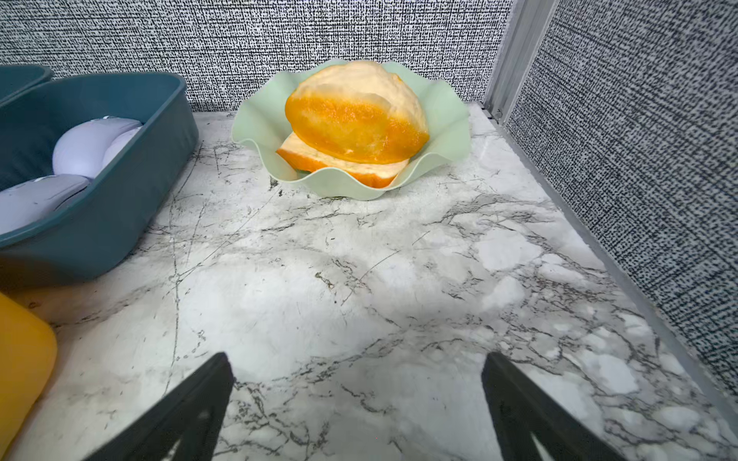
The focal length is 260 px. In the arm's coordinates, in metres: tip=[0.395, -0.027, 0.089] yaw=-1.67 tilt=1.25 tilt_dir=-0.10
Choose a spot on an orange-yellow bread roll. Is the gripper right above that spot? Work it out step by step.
Orange-yellow bread roll: pixel (354, 111)
Where the gripper would land: (361, 417)
Error right in the image ~ -0.006 m
Error up in the image ~ 0.189 m
Image right, in the arm's axes = (cos(yaw), sin(yaw)) = (cos(-1.67), sin(-1.67)) = (-0.099, -0.995)
Image up, in the arm's axes = (-sin(yaw), cos(yaw)) = (0.995, -0.099)
Move = error right * image right + error up * image up = -0.006 * (-0.099, -0.995) + 0.189 * (0.995, -0.099) = (0.189, -0.013) m
Goal = tip + move = (0.395, -0.027) + (0.189, -0.013) = (0.584, -0.040) m
Distance to move = sqrt(0.189**2 + (-0.013)**2) = 0.189 m
Lined up (within 0.02 m)? 0.189 >= 0.02, so no
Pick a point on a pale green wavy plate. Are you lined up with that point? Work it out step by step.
Pale green wavy plate: pixel (262, 128)
Where the gripper would land: (361, 417)
Error right in the image ~ -0.097 m
Error up in the image ~ 0.211 m
Image right, in the arm's axes = (cos(yaw), sin(yaw)) = (cos(-1.67), sin(-1.67)) = (-0.099, -0.995)
Image up, in the arm's axes = (-sin(yaw), cos(yaw)) = (0.995, -0.099)
Move = error right * image right + error up * image up = -0.097 * (-0.099, -0.995) + 0.211 * (0.995, -0.099) = (0.220, 0.076) m
Goal = tip + move = (0.395, -0.027) + (0.220, 0.076) = (0.615, 0.049) m
Distance to move = sqrt(0.220**2 + 0.076**2) = 0.233 m
Lined up (within 0.02 m)? 0.233 >= 0.02, so no
